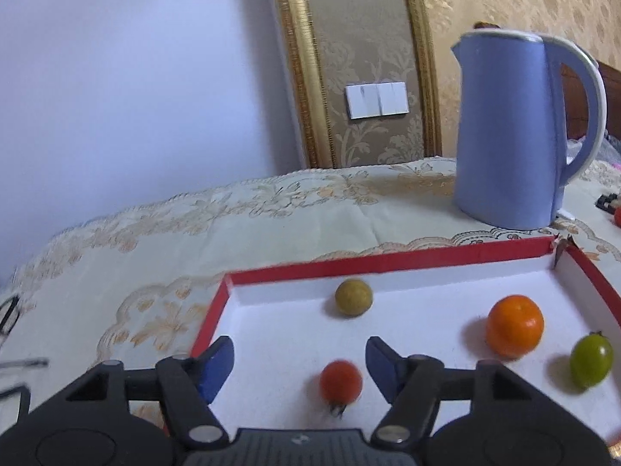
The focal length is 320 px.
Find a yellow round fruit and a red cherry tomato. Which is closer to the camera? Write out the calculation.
Yellow round fruit: pixel (353, 297), depth ≈ 23.4 cm
Red cherry tomato: pixel (340, 381), depth ≈ 17.3 cm
Compare the depths: 17.3 < 23.4
Closer to the camera: red cherry tomato
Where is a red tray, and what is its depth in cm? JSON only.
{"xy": [395, 257], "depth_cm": 25.2}
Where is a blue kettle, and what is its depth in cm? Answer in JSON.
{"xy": [519, 130], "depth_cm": 25.9}
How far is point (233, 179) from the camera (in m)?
0.874
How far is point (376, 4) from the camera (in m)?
0.614
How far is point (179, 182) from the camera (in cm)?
84.3
